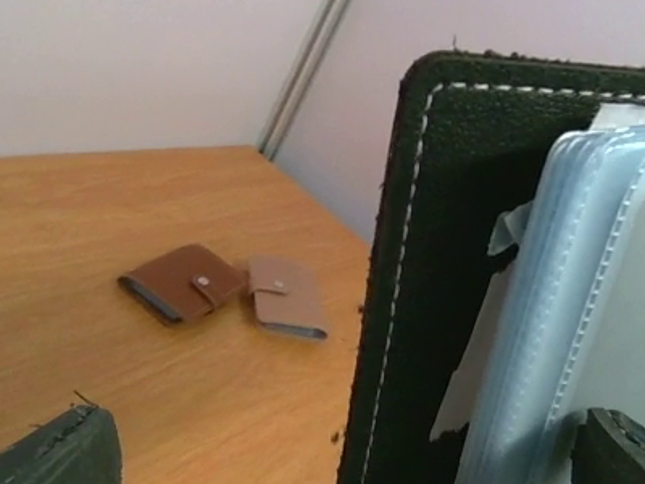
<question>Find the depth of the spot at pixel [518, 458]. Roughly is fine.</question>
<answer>88 millimetres</answer>
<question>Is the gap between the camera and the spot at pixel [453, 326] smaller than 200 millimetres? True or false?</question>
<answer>true</answer>
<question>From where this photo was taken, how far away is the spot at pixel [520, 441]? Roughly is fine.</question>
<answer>87 millimetres</answer>
